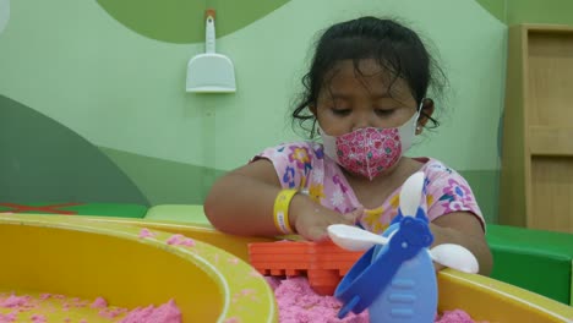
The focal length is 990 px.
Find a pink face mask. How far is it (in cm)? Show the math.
Pixel: (370, 148)
Edges: (329, 157), (413, 137)
Size in pixels = sqrt((413 - 329)^2 + (157 - 137)^2) = 86 px
Real size: about 12.9 cm
Distance from the camera = focal length * real size / size in pixels = 990 * 12.9 / 86 = 148.5 cm
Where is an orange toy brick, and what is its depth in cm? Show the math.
Pixel: (304, 262)
Edges: (249, 255), (350, 267)
Size in pixels = sqrt((350 - 249)^2 + (267 - 255)^2) = 102 px
Real size: about 12.2 cm
Distance from the camera = focal length * real size / size in pixels = 990 * 12.2 / 102 = 118.4 cm
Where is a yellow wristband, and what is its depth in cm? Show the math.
Pixel: (283, 211)
Edges: (282, 231), (284, 190)
Size in pixels = sqrt((284 - 282)^2 + (231 - 190)^2) = 41 px
Real size: about 5.6 cm
Distance from the camera = focal length * real size / size in pixels = 990 * 5.6 / 41 = 135.2 cm
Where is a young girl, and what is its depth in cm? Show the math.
Pixel: (352, 149)
Edges: (229, 233), (435, 69)
Size in pixels = sqrt((435 - 229)^2 + (233 - 69)^2) = 263 px
Real size: about 39.9 cm
Distance from the camera = focal length * real size / size in pixels = 990 * 39.9 / 263 = 150.2 cm
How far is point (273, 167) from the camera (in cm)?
154.7
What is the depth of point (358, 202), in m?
1.56
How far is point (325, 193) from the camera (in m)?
1.58
